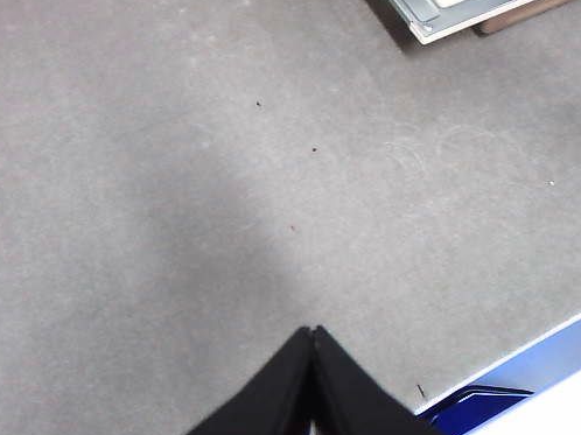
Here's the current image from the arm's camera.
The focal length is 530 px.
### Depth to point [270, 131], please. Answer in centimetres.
About 41.3 centimetres.

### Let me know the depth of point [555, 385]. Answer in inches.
About 15.0 inches.

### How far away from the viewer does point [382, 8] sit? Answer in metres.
About 0.469 metres.

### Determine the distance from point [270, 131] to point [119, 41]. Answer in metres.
About 0.150 metres.

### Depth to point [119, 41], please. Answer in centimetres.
About 44.7 centimetres.

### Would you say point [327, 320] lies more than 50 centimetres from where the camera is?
Nope.

